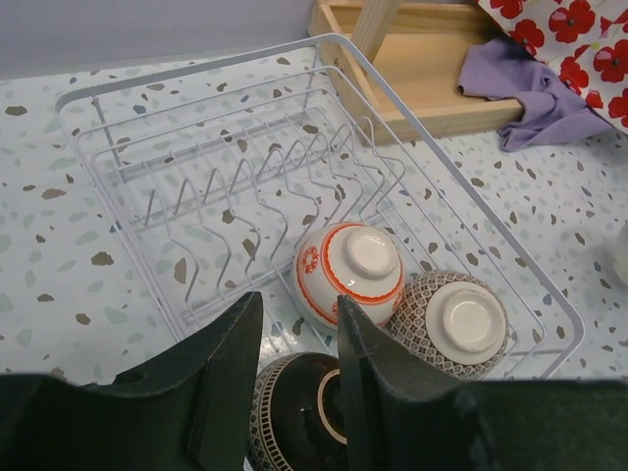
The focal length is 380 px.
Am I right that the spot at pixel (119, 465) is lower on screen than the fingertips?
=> yes
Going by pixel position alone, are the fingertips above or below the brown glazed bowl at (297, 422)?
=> above
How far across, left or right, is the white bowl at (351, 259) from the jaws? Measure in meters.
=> right 0.036 m
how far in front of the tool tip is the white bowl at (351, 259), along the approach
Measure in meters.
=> 0.123 m
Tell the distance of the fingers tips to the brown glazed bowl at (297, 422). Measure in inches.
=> 6.2 in
